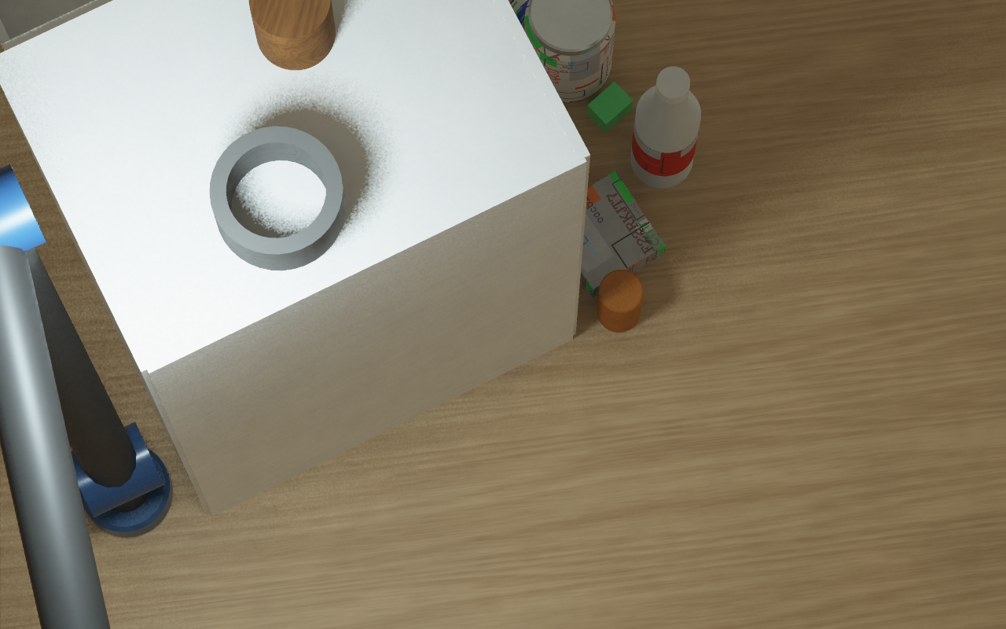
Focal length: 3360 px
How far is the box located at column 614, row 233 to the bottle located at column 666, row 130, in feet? I'd say 0.5ft.
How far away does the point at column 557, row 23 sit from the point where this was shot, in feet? 10.1ft or so.
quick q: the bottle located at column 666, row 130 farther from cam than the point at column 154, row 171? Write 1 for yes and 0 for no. 1
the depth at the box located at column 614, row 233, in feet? The box located at column 614, row 233 sits about 10.4ft away.
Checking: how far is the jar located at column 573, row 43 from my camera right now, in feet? It's roughly 10.1ft from the lens.
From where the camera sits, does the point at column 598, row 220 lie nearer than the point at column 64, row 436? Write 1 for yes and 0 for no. 0
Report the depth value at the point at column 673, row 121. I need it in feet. It's 10.0ft away.
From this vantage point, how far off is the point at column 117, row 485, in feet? Around 9.8ft.
